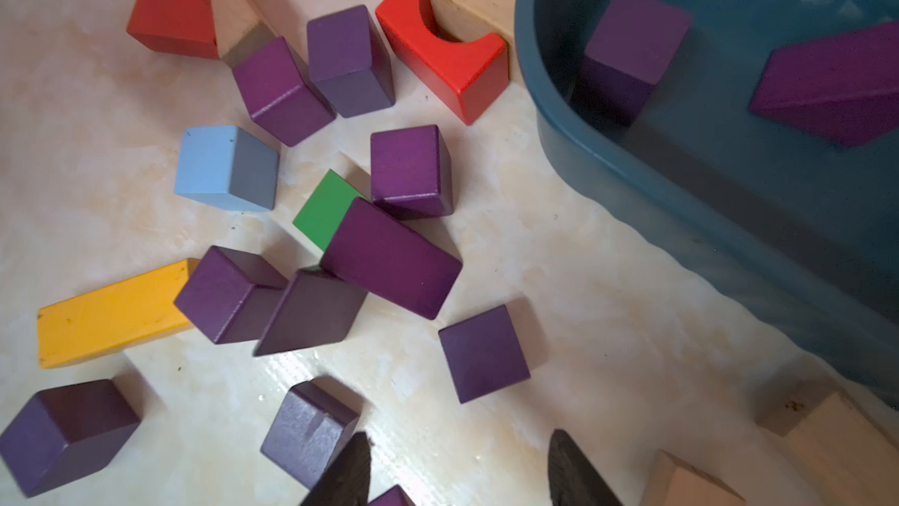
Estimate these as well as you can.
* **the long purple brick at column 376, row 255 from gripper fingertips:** 0.072 m
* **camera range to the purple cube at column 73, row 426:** 0.153 m
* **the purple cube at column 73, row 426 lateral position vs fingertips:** 0.171 m left
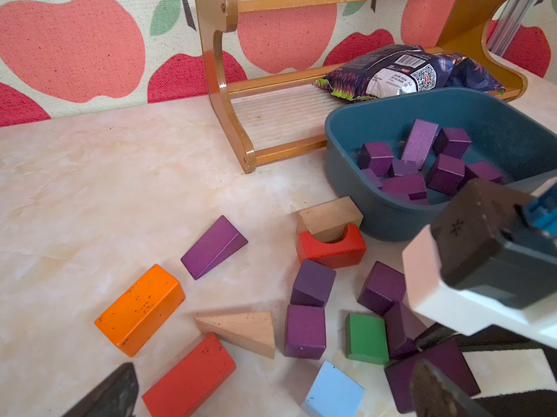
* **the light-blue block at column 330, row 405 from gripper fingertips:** 0.105 m
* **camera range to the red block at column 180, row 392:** 0.188 m
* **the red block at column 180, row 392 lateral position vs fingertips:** 0.063 m left
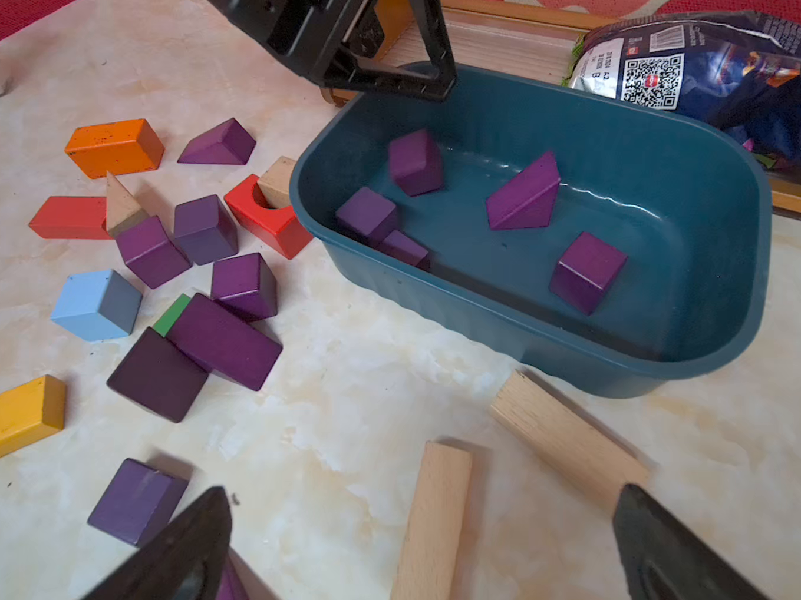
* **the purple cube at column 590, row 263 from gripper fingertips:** 0.175 m
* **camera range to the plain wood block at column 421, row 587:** 0.168 m
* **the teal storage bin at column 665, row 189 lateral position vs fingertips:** 0.160 m right
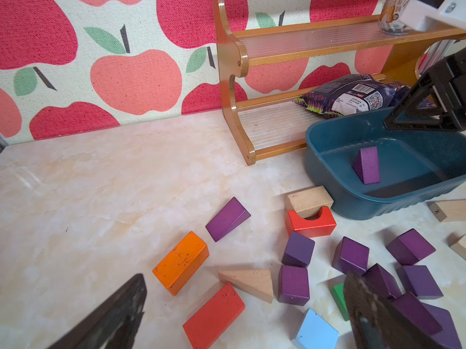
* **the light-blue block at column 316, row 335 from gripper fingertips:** 0.142 m
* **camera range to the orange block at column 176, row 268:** 0.220 m
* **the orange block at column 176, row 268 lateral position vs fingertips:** 0.073 m left
